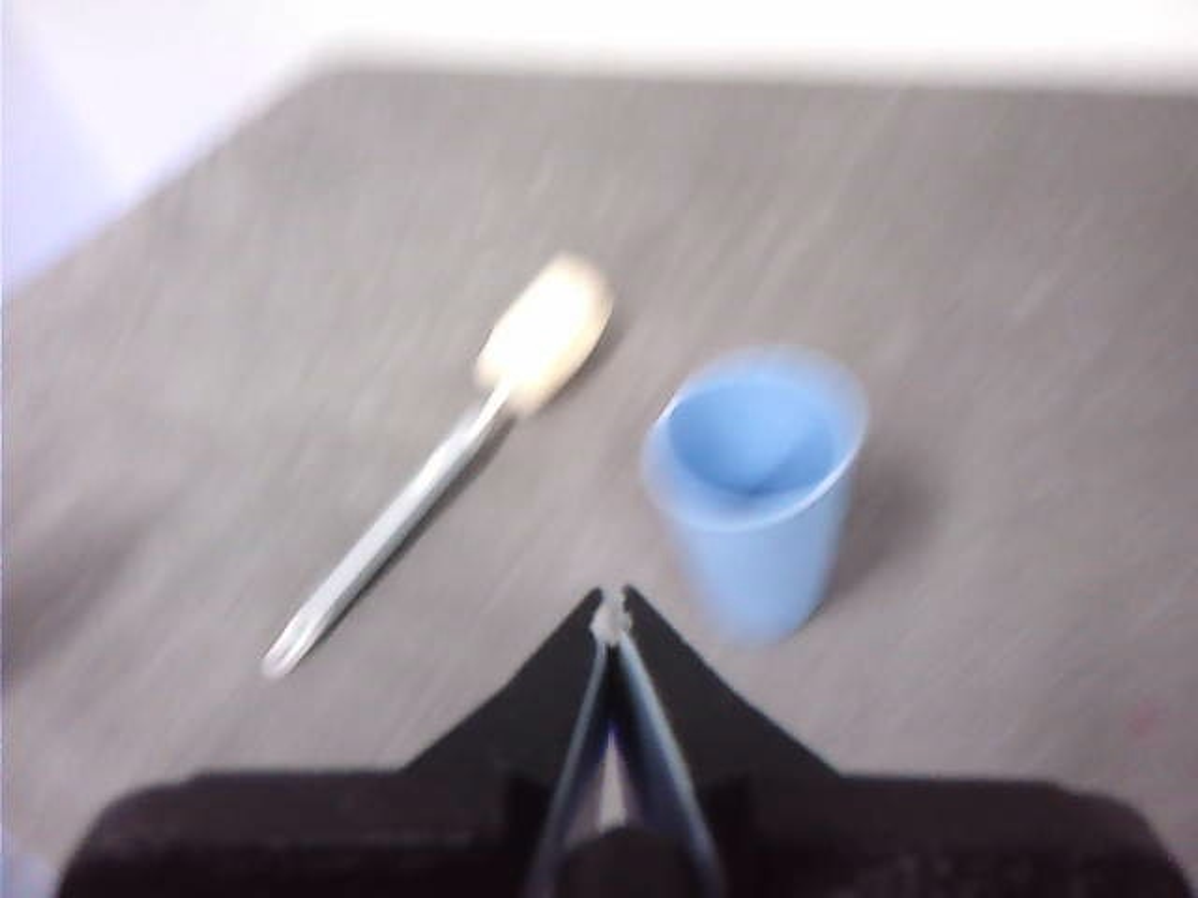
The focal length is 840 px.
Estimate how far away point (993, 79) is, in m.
0.686
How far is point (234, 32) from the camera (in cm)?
104.3
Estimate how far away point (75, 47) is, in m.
1.198
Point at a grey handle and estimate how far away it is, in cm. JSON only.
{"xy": [483, 420], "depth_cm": 51.7}
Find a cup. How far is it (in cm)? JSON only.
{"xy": [751, 449], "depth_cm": 38.4}
